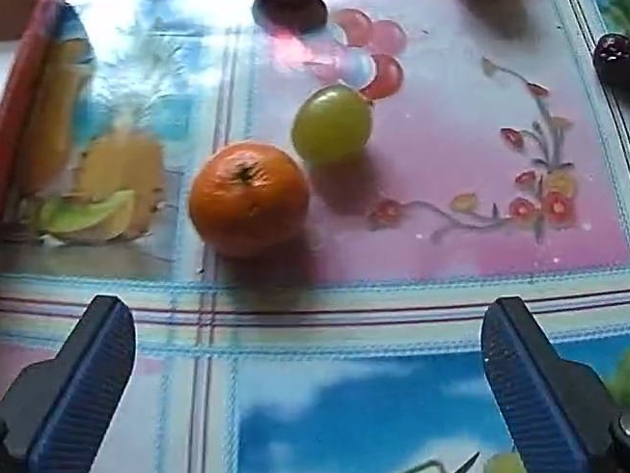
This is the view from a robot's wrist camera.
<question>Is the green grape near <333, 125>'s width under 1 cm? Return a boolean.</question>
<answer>false</answer>
